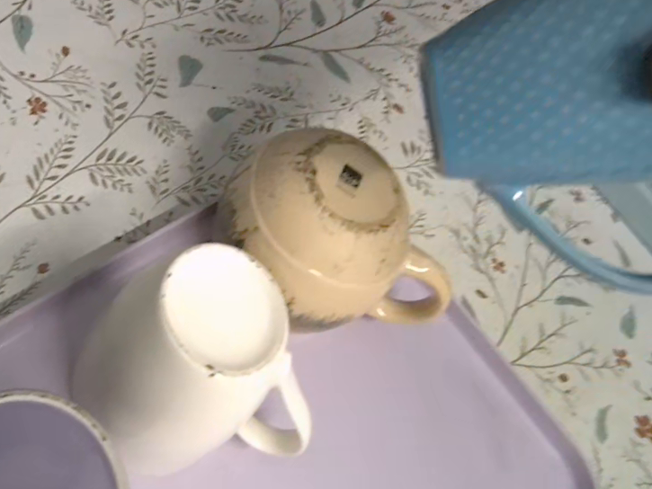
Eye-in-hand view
Q1. What's the camera depth reading for the tray at <572, 473>? Use a full sentence.
A1. The tray at <572, 473> has a depth from the camera of 16.6 inches.

Q2. What's the camera depth reading for the blue mug at <545, 89>? Use a full sentence.
A2. The blue mug at <545, 89> has a depth from the camera of 9.1 inches.

Q3. What's the camera depth reading for point <602, 351>? Use a full sentence.
A3. Point <602, 351> has a depth from the camera of 19.6 inches.

Q4. What's the camera depth reading for point <230, 348>? Use a full sentence.
A4. Point <230, 348> has a depth from the camera of 8.8 inches.

Q5. What's the camera depth reading for point <323, 172>? Use a full sentence.
A5. Point <323, 172> has a depth from the camera of 12.1 inches.

